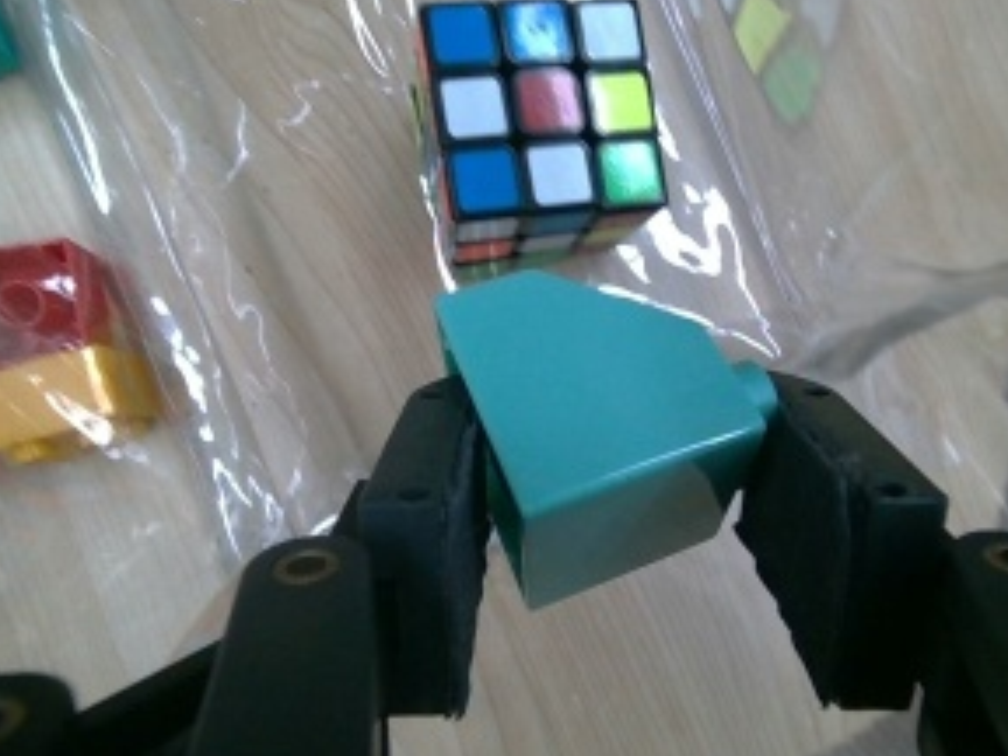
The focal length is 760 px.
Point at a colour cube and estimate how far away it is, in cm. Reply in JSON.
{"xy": [544, 124], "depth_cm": 18.7}
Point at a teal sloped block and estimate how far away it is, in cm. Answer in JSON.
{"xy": [603, 439], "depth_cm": 8.7}
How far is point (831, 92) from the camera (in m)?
0.268
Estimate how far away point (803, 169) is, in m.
0.264
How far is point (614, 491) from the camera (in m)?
0.085
